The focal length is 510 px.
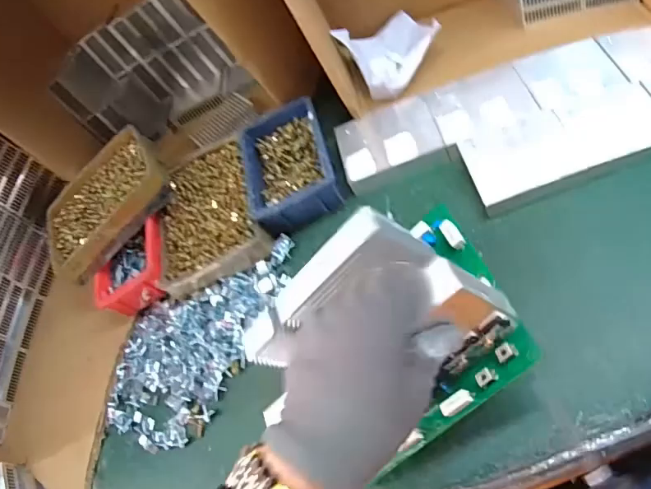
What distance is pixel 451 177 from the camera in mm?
506

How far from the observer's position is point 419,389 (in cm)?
28.0

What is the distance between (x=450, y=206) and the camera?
493 mm

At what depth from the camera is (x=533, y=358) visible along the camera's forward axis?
0.32 meters

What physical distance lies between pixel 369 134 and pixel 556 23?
10.69 inches

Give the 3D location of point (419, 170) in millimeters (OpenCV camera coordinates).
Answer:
(97, -79, 526)

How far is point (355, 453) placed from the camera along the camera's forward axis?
26.2 cm

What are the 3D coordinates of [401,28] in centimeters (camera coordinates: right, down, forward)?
(8.7, -28.9, 62.7)

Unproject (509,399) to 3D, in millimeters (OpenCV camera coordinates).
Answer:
(151, 128, 385)

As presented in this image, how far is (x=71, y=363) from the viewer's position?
618 mm

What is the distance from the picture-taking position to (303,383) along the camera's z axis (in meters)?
0.27

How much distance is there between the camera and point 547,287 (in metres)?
0.41

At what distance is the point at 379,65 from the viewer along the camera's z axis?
0.57 m
